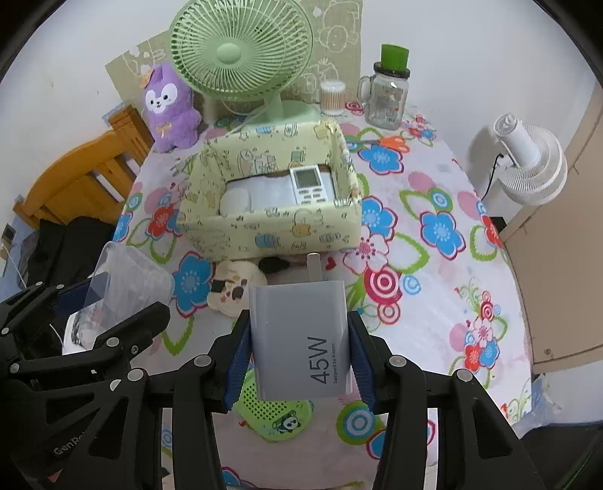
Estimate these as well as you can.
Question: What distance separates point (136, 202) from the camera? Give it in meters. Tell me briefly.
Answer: Looks like 0.385 metres.

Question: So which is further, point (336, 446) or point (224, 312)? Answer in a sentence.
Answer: That's point (224, 312).

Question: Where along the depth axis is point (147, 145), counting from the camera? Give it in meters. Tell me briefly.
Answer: Maybe 0.464 metres.

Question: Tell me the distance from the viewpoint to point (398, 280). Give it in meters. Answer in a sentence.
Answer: The depth is 0.273 metres.

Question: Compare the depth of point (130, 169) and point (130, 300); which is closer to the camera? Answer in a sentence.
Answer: It's point (130, 300).

